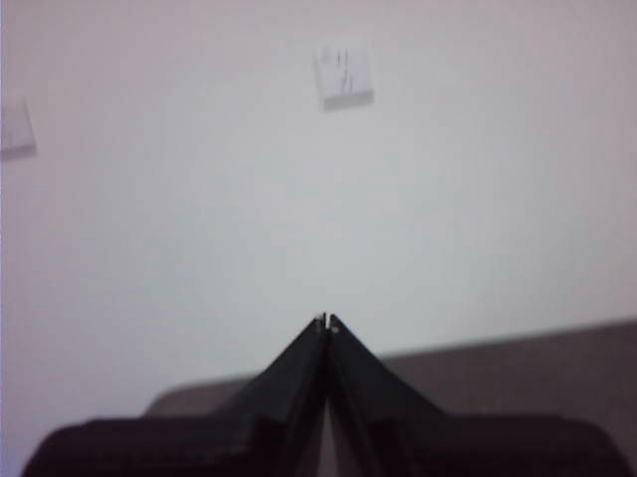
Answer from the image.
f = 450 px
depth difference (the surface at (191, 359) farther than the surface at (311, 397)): 28 inches
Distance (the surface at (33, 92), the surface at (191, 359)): 20 inches
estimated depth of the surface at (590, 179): 30 inches
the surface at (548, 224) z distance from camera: 31 inches
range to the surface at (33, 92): 29 inches
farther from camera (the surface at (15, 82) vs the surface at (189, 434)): the surface at (15, 82)
